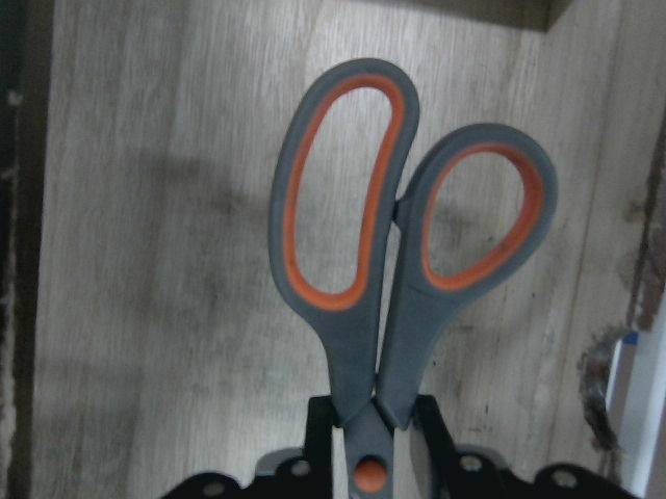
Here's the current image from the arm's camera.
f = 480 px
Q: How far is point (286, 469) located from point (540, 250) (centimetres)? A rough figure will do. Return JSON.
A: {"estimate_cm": 15}
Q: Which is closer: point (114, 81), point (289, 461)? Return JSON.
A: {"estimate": "point (289, 461)"}
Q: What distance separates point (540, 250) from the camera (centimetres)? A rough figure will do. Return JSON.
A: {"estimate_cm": 21}
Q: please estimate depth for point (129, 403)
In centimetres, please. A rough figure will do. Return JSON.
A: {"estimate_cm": 21}
